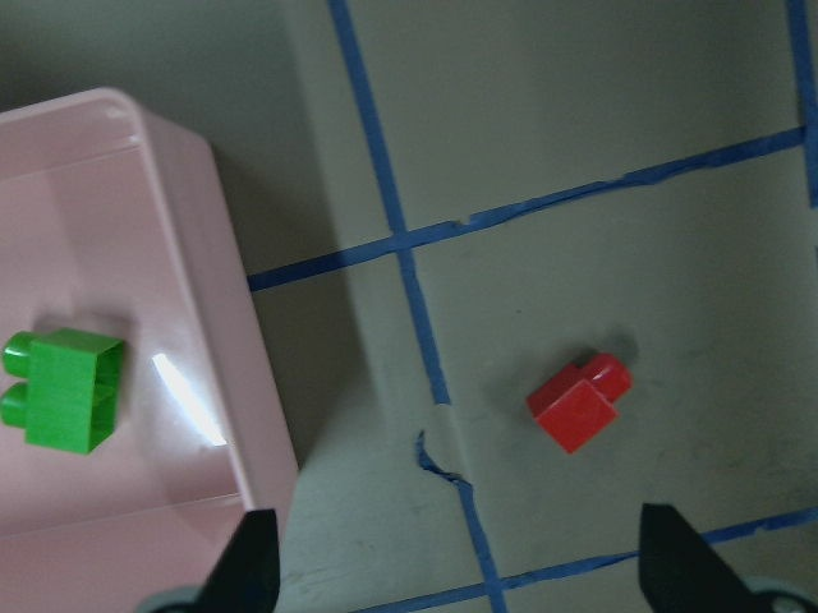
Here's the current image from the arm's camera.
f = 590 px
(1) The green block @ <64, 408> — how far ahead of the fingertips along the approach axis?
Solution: 17.5 centimetres
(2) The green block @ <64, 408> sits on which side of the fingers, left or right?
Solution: left
